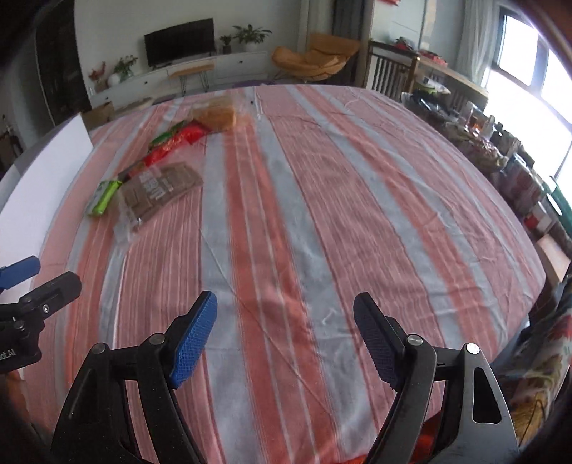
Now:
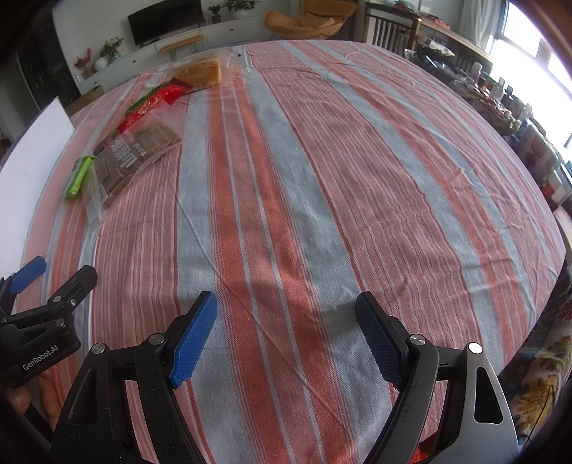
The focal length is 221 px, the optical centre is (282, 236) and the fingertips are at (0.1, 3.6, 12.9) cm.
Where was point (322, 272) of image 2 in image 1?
[314, 296]
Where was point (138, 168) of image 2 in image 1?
[165, 201]
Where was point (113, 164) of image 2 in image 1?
[142, 194]
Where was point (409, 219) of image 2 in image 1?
[385, 257]
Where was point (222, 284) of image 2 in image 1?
[238, 301]
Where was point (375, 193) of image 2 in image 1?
[358, 237]
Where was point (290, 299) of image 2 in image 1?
[289, 314]
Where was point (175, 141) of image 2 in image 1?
[198, 182]
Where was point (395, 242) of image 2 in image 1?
[372, 275]
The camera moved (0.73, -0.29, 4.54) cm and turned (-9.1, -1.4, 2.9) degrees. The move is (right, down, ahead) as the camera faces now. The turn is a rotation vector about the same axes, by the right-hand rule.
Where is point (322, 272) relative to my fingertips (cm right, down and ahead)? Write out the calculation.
In image 1: (314, 296)
Lens distortion: too large to triangulate
Depth: about 12.9 cm
Right of the camera = (x - centre x) * depth / focal length = (322 - 282) * 12.9 / 221 = 2.3 cm
Down from the camera = (y - centre y) * depth / focal length = (272 - 236) * 12.9 / 221 = 2.1 cm
From the fingertips = (right, down, depth) - fingertips = (2.3, 2.1, 12.9) - (0.1, 3.6, 12.9) = (2.2, -1.5, 0.0) cm
Would the fingertips close on that exact spot? maybe
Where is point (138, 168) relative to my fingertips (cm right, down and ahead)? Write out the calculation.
In image 1: (165, 201)
Lens distortion: too large to triangulate
Depth: about 16.0 cm
Right of the camera: about -12.9 cm
Down from the camera: about -6.0 cm
From the fingertips = (right, down, depth) - fingertips = (-12.9, -6.0, 16.0) - (0.1, 3.6, 12.9) = (-13.0, -9.6, 3.1) cm
Would the fingertips close on that exact spot? no
